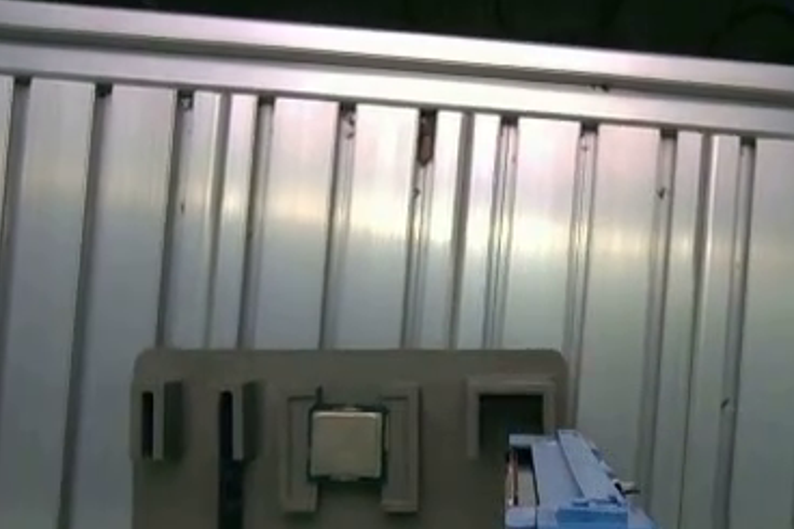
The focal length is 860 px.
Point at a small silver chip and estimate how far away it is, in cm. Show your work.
Location: (346, 437)
Edge pixels: (309, 445), (382, 445)
Size in pixels = 382 - 309 = 73 px
Real size ≈ 3.4 cm
Distance from the camera = focal length · real size / size in pixels = 860 · 3.4 / 73 = 40.1 cm
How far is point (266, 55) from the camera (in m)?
0.42
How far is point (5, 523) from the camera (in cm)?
41.0
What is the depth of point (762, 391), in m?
0.43
